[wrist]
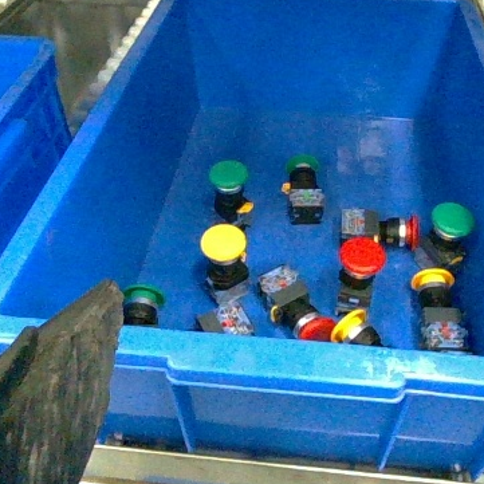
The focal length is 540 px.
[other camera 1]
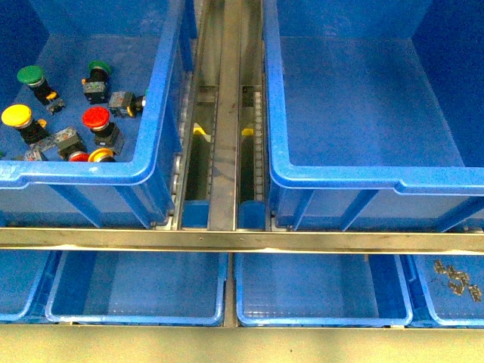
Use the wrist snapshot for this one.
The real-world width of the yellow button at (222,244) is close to 39mm.
